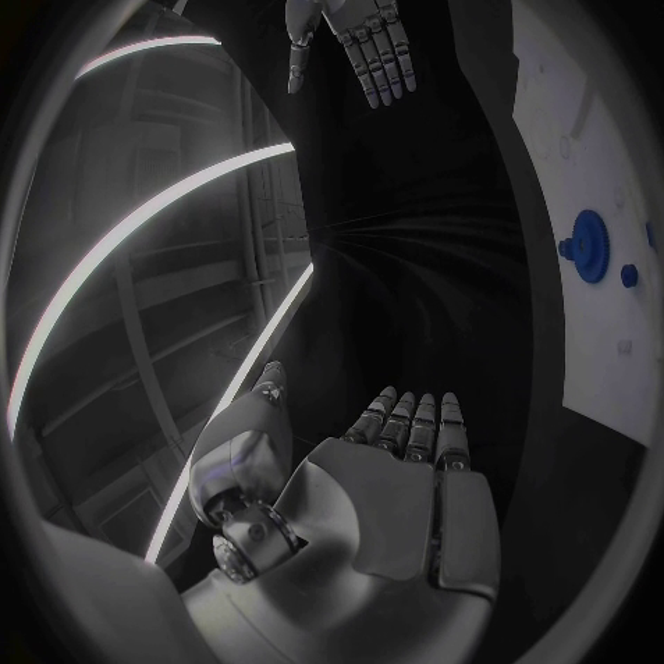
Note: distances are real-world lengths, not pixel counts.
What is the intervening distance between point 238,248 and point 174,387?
1643 millimetres

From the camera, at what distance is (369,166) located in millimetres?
977

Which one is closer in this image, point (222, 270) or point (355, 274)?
point (355, 274)

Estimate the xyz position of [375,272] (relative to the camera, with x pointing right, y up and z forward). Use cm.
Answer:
(24.0, 26.8, 101.8)

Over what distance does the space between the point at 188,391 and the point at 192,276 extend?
1.12 meters

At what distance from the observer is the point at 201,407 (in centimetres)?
203.7

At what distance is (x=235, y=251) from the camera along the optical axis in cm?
227.7

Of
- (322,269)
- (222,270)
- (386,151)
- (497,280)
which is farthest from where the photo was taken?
(222,270)

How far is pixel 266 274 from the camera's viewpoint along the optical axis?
2368mm

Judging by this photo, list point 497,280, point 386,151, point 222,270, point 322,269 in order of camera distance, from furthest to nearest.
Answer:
point 222,270 → point 322,269 → point 386,151 → point 497,280

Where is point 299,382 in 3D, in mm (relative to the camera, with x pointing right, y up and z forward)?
(-169, -211, 975)

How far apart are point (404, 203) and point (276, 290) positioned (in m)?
2.05

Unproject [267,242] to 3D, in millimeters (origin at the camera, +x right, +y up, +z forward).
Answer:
(-910, 1010, 2487)

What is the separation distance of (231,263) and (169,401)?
154.0cm

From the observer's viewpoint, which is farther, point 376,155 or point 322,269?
point 322,269

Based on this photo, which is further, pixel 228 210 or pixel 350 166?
pixel 228 210

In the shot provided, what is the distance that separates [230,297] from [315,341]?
1.75m

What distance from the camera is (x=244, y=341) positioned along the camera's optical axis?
253.5 centimetres

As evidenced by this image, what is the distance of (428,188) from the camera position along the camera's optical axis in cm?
83.4

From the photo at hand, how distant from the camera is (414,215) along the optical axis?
92.6 centimetres

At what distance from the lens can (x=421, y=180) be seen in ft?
2.75

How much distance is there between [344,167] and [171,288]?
5.984 ft

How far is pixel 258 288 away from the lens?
229.3 centimetres
